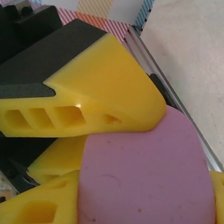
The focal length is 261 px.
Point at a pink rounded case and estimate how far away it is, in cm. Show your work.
Position in the image: (142, 184)
Edges: (79, 176), (209, 176)
Size in the image = 209 - 79 = 130 px
True size ≈ 3.8 cm
Depth = focal length · true size / size in the image = 261 · 3.8 / 130 = 7.6 cm
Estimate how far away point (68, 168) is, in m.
0.111
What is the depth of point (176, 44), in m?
0.554
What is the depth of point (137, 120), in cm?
8.4
